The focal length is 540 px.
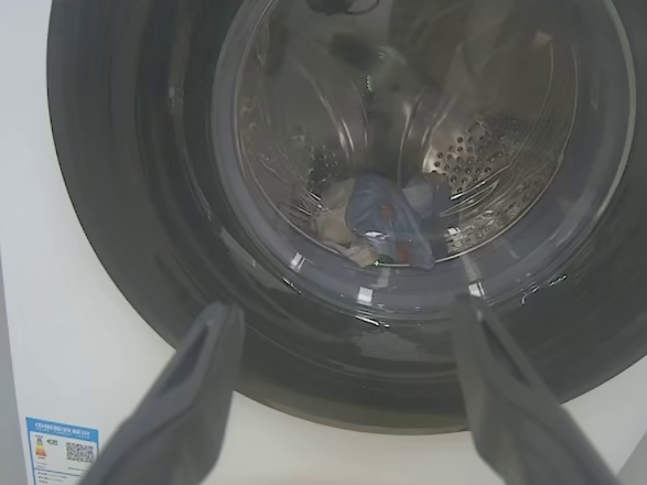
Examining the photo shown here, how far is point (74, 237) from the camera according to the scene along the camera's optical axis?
1.327 feet

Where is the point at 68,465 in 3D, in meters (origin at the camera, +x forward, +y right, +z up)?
(0.527, -0.239, -0.211)

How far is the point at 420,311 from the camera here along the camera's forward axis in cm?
43.8

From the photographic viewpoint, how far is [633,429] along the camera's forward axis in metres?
0.484

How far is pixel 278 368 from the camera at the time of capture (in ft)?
1.376

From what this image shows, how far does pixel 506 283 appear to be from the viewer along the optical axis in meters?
0.432

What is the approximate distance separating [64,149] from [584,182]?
36.2 cm

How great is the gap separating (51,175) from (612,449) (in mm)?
537

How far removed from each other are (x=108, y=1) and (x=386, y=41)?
18.0 centimetres

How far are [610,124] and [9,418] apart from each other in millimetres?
688

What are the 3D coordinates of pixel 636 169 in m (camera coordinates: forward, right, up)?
(0.354, 0.219, 0.051)

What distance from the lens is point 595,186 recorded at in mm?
382

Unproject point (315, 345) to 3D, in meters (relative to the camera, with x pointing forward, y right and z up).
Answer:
(0.416, -0.004, -0.079)

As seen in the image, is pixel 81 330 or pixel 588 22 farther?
pixel 81 330

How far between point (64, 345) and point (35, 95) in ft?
0.684

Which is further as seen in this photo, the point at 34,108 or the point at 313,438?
the point at 313,438

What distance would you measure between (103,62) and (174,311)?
0.583 ft

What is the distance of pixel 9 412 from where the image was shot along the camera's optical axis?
643 millimetres

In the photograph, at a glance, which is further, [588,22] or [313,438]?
[313,438]

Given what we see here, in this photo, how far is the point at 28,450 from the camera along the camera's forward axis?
520 millimetres

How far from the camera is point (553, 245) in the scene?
0.411m
